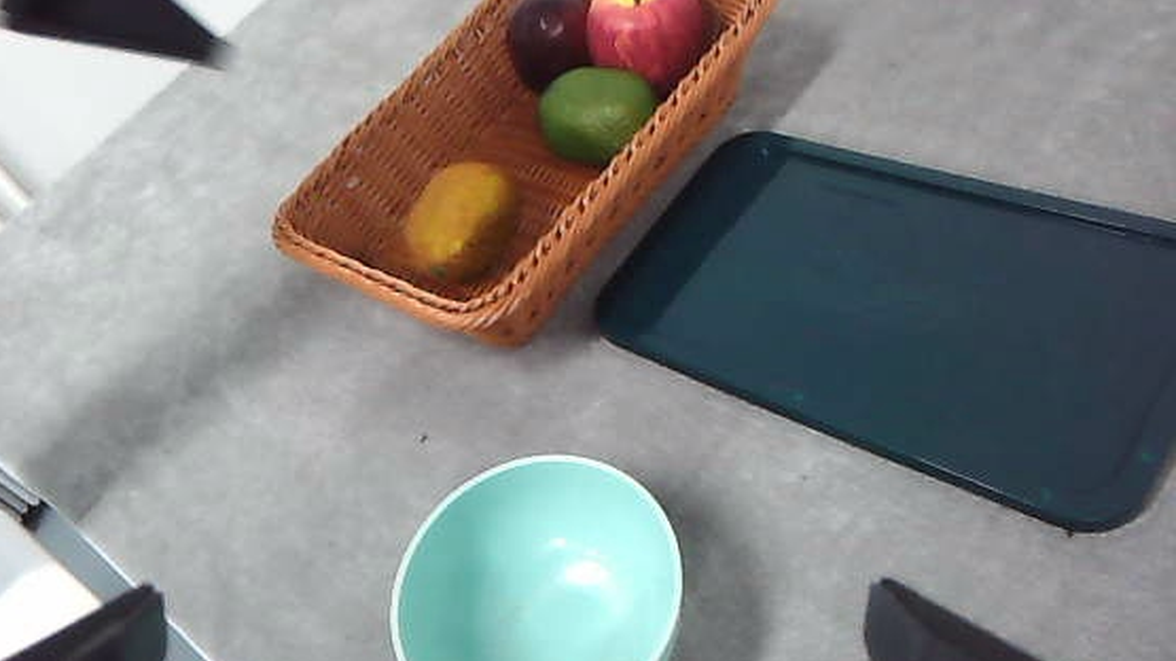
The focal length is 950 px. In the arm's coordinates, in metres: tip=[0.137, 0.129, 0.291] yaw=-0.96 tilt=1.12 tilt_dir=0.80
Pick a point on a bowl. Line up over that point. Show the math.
Bowl: pixel (537, 600)
Spot straight below the gripper: below the picture
Offset right in the picture ≈ -0.088 m
Offset up in the picture ≈ 0.148 m
Picture right, in the arm's axes = (cos(yaw), sin(yaw)) = (cos(-0.96), sin(-0.96)) = (0.574, -0.819)
Picture up, in the arm's axes = (-sin(yaw), cos(yaw)) = (0.819, 0.574)
Move = offset right * picture right + offset up * picture up = -0.088 * (0.574, -0.819) + 0.148 * (0.819, 0.574) = (0.071, 0.157) m
Goal = tip + move = (0.137, 0.129) + (0.071, 0.157) = (0.208, 0.286) m
Distance to move = sqrt(0.071^2 + 0.157^2) = 0.172 m
Lined up before moving (within 0.02 m)? 0.172 >= 0.02, so no
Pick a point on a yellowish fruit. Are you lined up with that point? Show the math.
Yellowish fruit: pixel (458, 219)
Spot straight below the gripper: below the picture
Offset right in the picture ≈ -0.111 m
Offset up in the picture ≈ 0.352 m
Picture right, in the arm's axes = (cos(yaw), sin(yaw)) = (cos(-0.96), sin(-0.96)) = (0.574, -0.819)
Picture up, in the arm's axes = (-sin(yaw), cos(yaw)) = (0.819, 0.574)
Move = offset right * picture right + offset up * picture up = -0.111 * (0.574, -0.819) + 0.352 * (0.819, 0.574) = (0.225, 0.293) m
Goal = tip + move = (0.137, 0.129) + (0.225, 0.293) = (0.362, 0.422) m
Distance to move = sqrt(0.225^2 + 0.293^2) = 0.369 m
Lined up (within 0.02 m)? 0.369 >= 0.02, so no
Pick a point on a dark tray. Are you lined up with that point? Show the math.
Dark tray: pixel (922, 323)
Spot straight below the gripper: below the picture
Offset right in the picture ≈ 0.104 m
Offset up in the picture ≈ 0.259 m
Picture right, in the arm's axes = (cos(yaw), sin(yaw)) = (cos(-0.96), sin(-0.96)) = (0.574, -0.819)
Picture up, in the arm's axes = (-sin(yaw), cos(yaw)) = (0.819, 0.574)
Move = offset right * picture right + offset up * picture up = 0.104 * (0.574, -0.819) + 0.259 * (0.819, 0.574) = (0.272, 0.063) m
Goal = tip + move = (0.137, 0.129) + (0.272, 0.063) = (0.409, 0.192) m
Distance to move = sqrt(0.272^2 + 0.063^2) = 0.279 m
Lined up (within 0.02 m)? 0.279 >= 0.02, so no
